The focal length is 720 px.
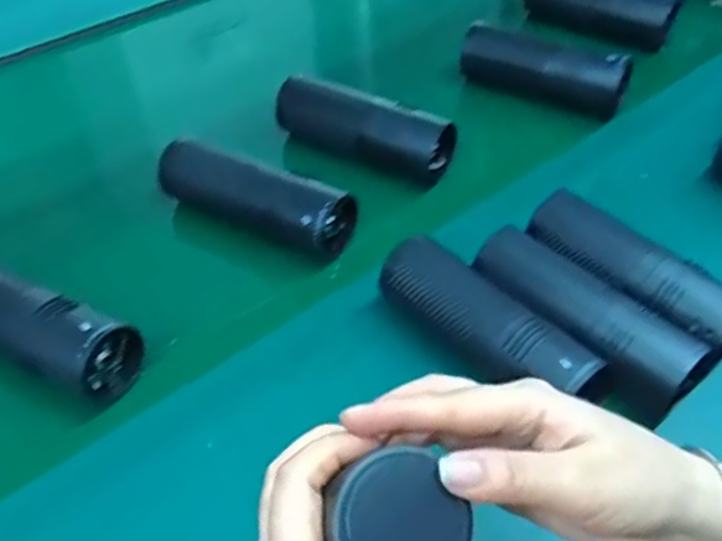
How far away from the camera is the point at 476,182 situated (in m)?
0.70

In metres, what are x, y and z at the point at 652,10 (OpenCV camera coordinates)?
(0.324, -0.288, 0.793)

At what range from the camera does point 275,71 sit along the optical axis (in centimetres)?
221.1

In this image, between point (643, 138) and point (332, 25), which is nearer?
point (643, 138)

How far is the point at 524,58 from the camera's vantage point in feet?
2.30

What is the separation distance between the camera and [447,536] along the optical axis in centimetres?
26.1

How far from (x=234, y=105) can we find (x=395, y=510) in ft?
6.92

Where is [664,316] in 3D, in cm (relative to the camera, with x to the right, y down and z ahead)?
(20.0, 3.0, 46.2)

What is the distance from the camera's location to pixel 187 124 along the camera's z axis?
7.286 ft

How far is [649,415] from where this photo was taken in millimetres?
446

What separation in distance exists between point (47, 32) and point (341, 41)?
31.41 inches

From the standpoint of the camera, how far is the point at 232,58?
215.3 cm

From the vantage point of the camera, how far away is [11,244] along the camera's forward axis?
2070 mm

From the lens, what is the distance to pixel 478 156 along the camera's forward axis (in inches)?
27.74

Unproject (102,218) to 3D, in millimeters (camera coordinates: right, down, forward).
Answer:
(-763, -152, 2197)

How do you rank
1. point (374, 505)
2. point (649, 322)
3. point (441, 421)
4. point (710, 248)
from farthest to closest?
1. point (710, 248)
2. point (649, 322)
3. point (441, 421)
4. point (374, 505)

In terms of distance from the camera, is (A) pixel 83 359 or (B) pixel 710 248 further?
(B) pixel 710 248

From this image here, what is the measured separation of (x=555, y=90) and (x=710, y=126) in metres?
0.15

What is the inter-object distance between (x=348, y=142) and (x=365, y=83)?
1714 mm

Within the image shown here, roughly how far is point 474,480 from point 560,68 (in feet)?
1.70

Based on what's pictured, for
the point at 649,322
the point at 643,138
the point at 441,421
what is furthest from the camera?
the point at 643,138

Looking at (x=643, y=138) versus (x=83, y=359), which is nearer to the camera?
(x=83, y=359)

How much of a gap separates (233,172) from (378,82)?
1.77 meters
